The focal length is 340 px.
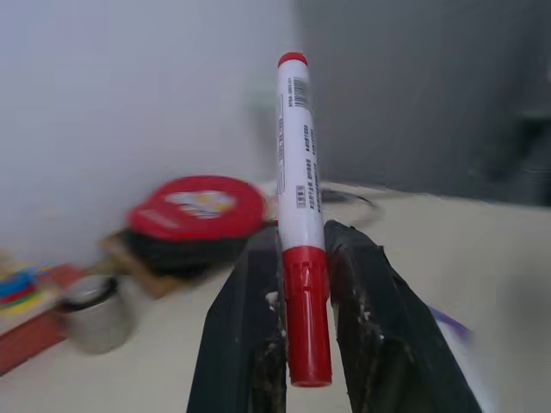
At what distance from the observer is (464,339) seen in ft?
1.08

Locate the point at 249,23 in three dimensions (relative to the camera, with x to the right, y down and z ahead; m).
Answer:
(-0.061, -0.429, 0.783)

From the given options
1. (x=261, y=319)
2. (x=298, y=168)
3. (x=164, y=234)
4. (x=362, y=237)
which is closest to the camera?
(x=261, y=319)

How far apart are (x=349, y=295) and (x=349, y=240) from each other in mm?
16

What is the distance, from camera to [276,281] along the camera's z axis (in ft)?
0.23

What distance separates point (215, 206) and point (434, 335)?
49.2 centimetres

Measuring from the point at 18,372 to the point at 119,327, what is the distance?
13.1 centimetres

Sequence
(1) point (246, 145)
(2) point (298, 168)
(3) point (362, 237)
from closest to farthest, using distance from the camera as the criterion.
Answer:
(3) point (362, 237), (2) point (298, 168), (1) point (246, 145)

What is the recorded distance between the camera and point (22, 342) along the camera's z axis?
1.393 ft

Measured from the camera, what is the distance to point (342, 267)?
0.08 m

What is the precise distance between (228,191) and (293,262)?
50.6 centimetres

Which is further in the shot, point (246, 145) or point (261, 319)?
point (246, 145)

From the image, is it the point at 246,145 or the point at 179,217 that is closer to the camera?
the point at 179,217

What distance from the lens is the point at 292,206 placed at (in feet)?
0.34

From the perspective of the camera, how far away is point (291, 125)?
0.12 metres

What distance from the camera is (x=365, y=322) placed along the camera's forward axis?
0.206ft

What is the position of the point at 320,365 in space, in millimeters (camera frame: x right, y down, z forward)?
(10, 36, 77)

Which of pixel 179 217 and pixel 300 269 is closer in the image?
pixel 300 269

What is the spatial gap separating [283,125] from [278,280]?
0.07 metres

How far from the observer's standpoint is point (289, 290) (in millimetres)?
86

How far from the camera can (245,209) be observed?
547mm

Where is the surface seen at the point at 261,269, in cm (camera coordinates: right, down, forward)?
(-0.3, 1.4, 7.5)

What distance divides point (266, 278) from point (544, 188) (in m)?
1.00
